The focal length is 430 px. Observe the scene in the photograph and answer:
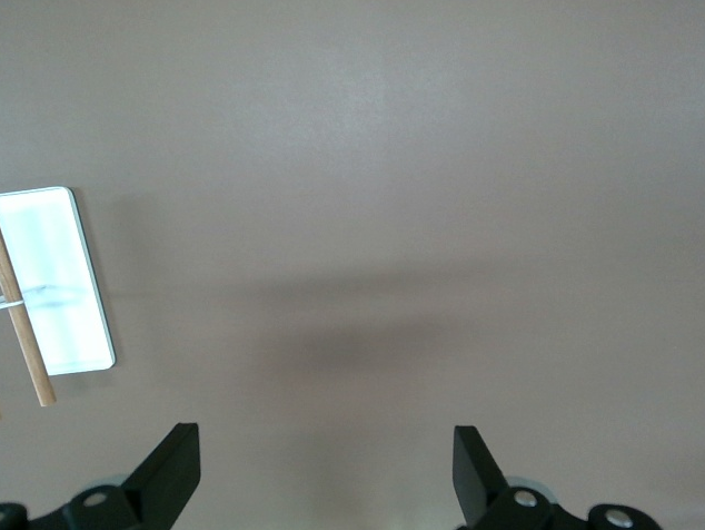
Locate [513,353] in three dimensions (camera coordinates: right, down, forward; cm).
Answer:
(21.1, 11.6, 56.2)

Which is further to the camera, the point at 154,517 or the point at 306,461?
the point at 306,461

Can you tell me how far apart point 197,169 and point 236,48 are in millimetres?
146

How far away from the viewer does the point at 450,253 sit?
1.759 ft

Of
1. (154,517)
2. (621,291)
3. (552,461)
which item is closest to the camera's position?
(154,517)

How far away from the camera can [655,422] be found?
0.579 m

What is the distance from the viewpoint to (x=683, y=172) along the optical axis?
20.08 inches

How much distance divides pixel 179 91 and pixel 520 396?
1.892ft

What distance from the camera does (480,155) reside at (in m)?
0.511

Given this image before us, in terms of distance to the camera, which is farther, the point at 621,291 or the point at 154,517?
the point at 621,291

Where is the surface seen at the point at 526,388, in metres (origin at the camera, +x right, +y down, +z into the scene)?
(0.234, 0.165, 0.571)

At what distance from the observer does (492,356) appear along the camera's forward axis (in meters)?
0.563

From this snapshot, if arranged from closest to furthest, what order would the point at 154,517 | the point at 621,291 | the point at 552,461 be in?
the point at 154,517 < the point at 621,291 < the point at 552,461

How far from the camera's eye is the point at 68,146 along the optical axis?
0.518 meters

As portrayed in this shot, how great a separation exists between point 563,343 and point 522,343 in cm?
5.4

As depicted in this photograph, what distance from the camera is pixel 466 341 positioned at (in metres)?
0.560

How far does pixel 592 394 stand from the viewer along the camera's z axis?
0.572 m

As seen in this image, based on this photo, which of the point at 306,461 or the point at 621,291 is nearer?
the point at 621,291

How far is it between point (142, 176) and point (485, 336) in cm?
47.3

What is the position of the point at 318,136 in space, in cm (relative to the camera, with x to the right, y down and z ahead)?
(-4.0, -15.1, 51.0)

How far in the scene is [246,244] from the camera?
1.767 ft

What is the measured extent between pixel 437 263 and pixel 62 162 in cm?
47.4

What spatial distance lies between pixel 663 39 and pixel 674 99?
6.7 centimetres
